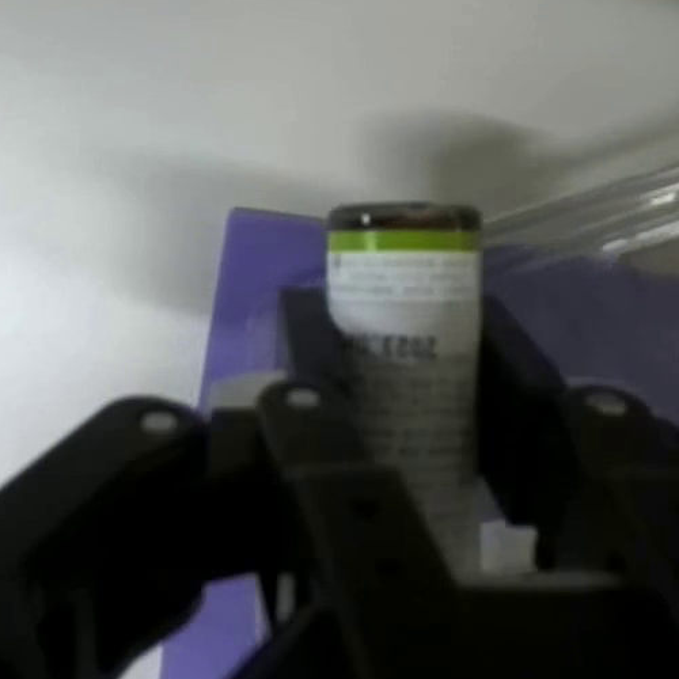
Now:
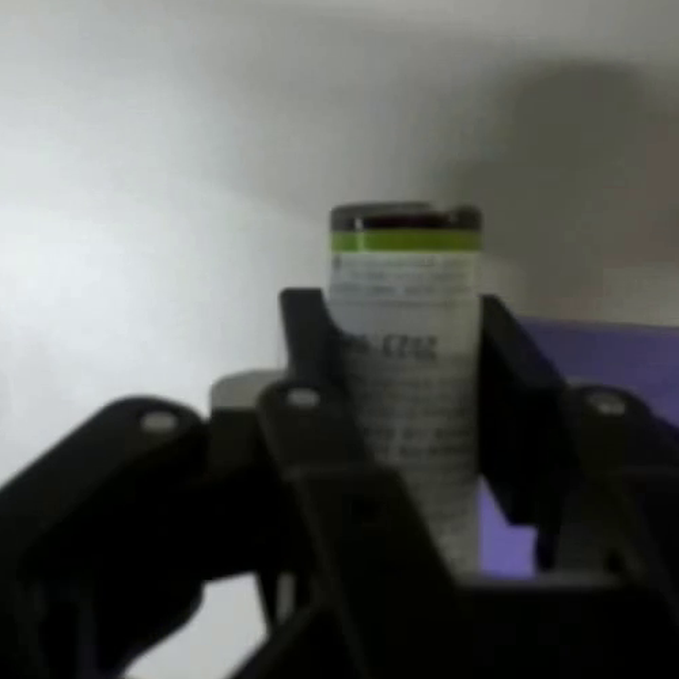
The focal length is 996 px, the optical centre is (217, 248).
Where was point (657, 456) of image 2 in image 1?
on the gripper
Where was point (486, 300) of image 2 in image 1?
on the gripper
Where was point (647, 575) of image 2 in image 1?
on the gripper
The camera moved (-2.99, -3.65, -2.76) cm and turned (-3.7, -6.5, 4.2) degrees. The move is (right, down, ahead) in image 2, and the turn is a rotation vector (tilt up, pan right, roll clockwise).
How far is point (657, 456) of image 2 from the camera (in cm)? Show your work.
Match in image 1: it moves with the camera, so can't triangulate
Estimated depth ≈ 11.3 cm
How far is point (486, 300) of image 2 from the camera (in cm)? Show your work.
Match in image 1: it moves with the camera, so can't triangulate
Estimated depth ≈ 16.5 cm
